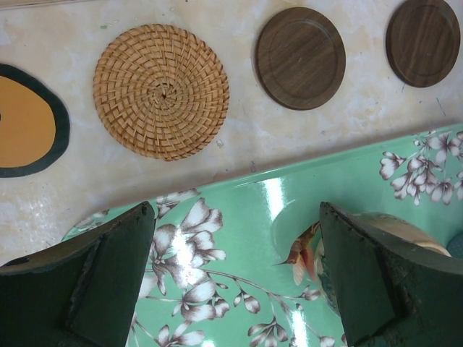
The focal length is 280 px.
the woven coaster at pixel (x=160, y=91) sideways correction: 62mm left
the wooden coaster at pixel (x=300, y=48) horizontal side vs hand: right
end effector to the tray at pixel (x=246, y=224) axial: 51mm
lateral correction for the orange coaster at pixel (x=21, y=119): 160mm left
the orange coaster at pixel (x=21, y=119) approach depth from the gripper tips: 81mm
the wooden coaster at pixel (x=300, y=48) distance along gripper axis: 169mm
end effector approach distance the woven coaster at pixel (x=160, y=91): 116mm
